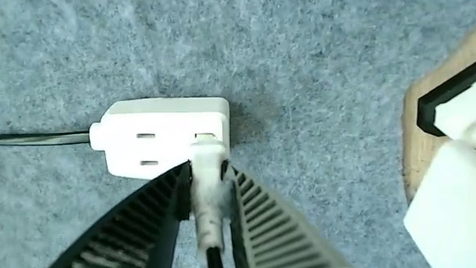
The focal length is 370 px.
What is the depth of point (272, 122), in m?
0.158
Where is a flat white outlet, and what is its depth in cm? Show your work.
Location: (158, 136)
Endpoints: (90, 140), (229, 137)
Span in pixels = sqrt((229 - 90)**2 + (140 - 137)**2) = 139 px
Actual span ~ 5.6 cm
Distance from the camera = focal length * actual span / span in pixels = 370 * 5.6 / 139 = 14.9 cm
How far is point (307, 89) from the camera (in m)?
0.151
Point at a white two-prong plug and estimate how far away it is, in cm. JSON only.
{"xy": [209, 192], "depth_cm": 12.2}
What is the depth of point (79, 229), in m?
0.188
